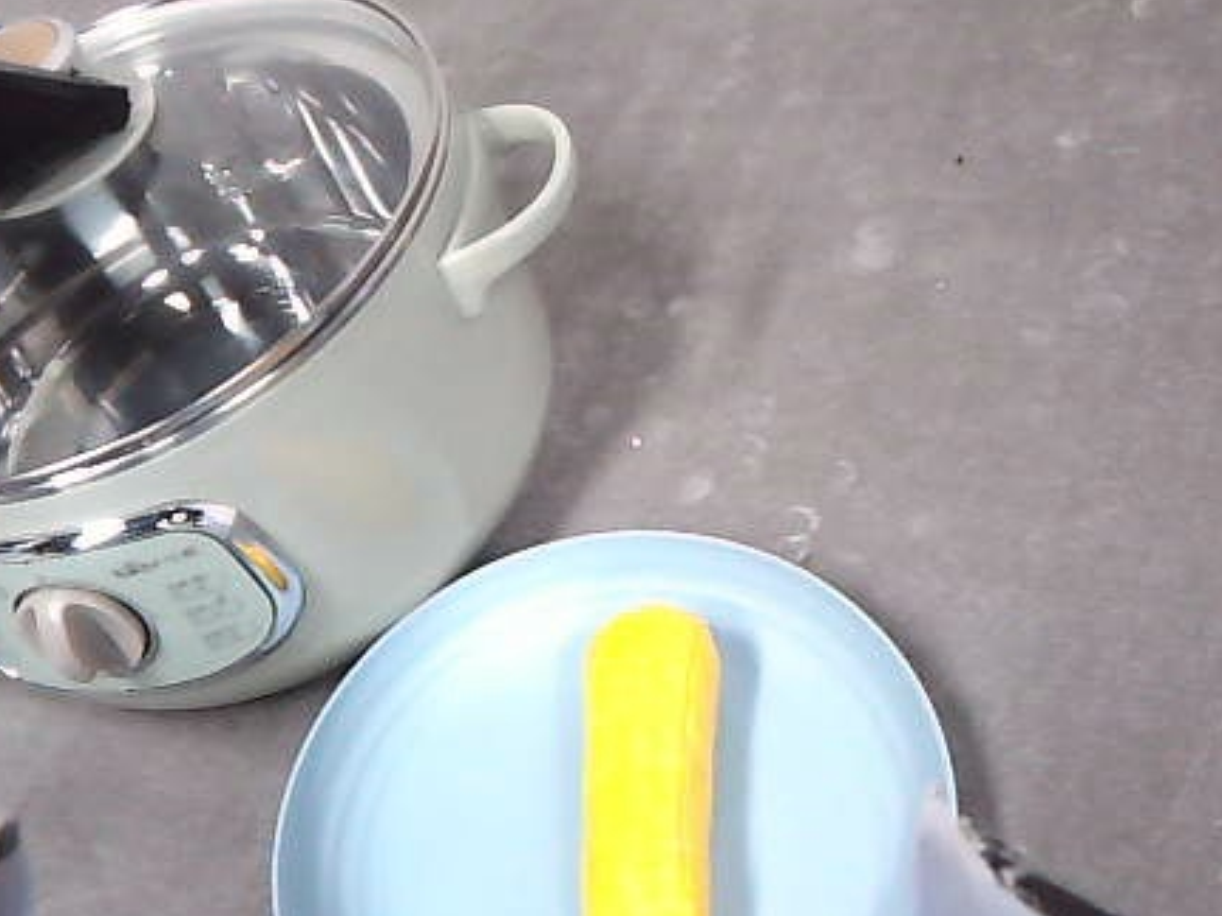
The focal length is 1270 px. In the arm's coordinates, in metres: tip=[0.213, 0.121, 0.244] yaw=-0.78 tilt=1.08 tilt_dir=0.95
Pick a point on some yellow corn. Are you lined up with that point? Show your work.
Yellow corn: pixel (650, 662)
Spot straight below the gripper: below the image
Offset right in the image ~ -0.001 m
Offset up in the image ~ 0.161 m
Image right, in the arm's axes = (cos(yaw), sin(yaw)) = (cos(-0.78), sin(-0.78)) = (0.711, -0.703)
Image up, in the arm's axes = (-sin(yaw), cos(yaw)) = (0.703, 0.711)
Move = offset right * image right + offset up * image up = -0.001 * (0.711, -0.703) + 0.161 * (0.703, 0.711) = (0.112, 0.115) m
Goal = tip + move = (0.213, 0.121) + (0.112, 0.115) = (0.325, 0.236) m
Length of the move = sqrt(0.112**2 + 0.115**2) = 0.161 m
Lined up (within 0.02 m)? 0.161 >= 0.02, so no
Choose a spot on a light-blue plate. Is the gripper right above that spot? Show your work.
Light-blue plate: pixel (423, 894)
Spot straight below the gripper: below the image
Offset right in the image ~ -0.082 m
Offset up in the image ~ 0.117 m
Image right, in the arm's axes = (cos(yaw), sin(yaw)) = (cos(-0.78), sin(-0.78)) = (0.711, -0.703)
Image up, in the arm's axes = (-sin(yaw), cos(yaw)) = (0.703, 0.711)
Move = offset right * image right + offset up * image up = -0.082 * (0.711, -0.703) + 0.117 * (0.703, 0.711) = (0.024, 0.141) m
Goal = tip + move = (0.213, 0.121) + (0.024, 0.141) = (0.237, 0.262) m
Length of the move = sqrt(0.024**2 + 0.141**2) = 0.143 m
Lined up (within 0.02 m)? 0.143 >= 0.02, so no
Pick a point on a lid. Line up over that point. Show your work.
Lid: pixel (9, 358)
Spot straight below the gripper: below the image
Offset right in the image ~ -0.224 m
Offset up in the image ~ 0.312 m
Image right, in the arm's axes = (cos(yaw), sin(yaw)) = (cos(-0.78), sin(-0.78)) = (0.711, -0.703)
Image up, in the arm's axes = (-sin(yaw), cos(yaw)) = (0.703, 0.711)
Move = offset right * image right + offset up * image up = -0.224 * (0.711, -0.703) + 0.312 * (0.703, 0.711) = (0.060, 0.379) m
Goal = tip + move = (0.213, 0.121) + (0.060, 0.379) = (0.273, 0.500) m
Length of the move = sqrt(0.060**2 + 0.379**2) = 0.384 m
Lined up already (within 0.02 m)? 0.384 >= 0.02, so no
